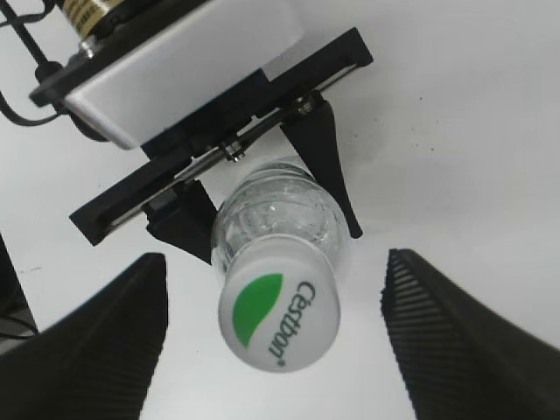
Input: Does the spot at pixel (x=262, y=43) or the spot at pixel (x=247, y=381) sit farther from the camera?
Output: The spot at pixel (x=247, y=381).
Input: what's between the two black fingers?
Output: a clear plastic bottle
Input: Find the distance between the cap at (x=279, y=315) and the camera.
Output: 10.6 centimeters.
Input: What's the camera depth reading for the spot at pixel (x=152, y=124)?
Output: 12.3 centimeters.
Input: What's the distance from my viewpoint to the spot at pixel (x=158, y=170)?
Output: 19.1 centimeters.
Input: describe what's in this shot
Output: A black two-finger gripper has its fingers either side of a clear plastic bottle with a white Cestbon-branded cap facing the camera, over a pale surface.
